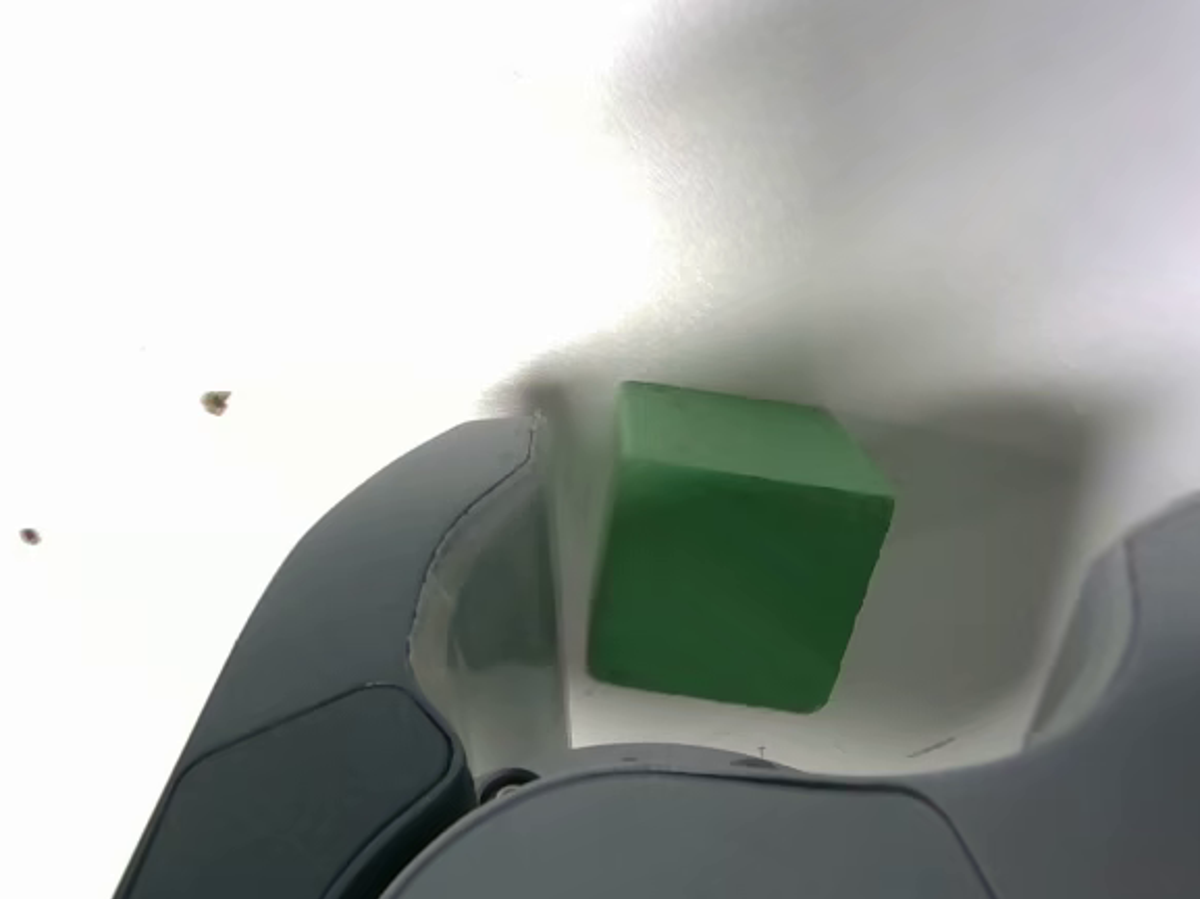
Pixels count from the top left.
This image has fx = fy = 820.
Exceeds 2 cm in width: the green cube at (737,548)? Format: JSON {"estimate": true}
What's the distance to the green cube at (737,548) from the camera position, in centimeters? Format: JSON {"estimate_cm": 12.2}
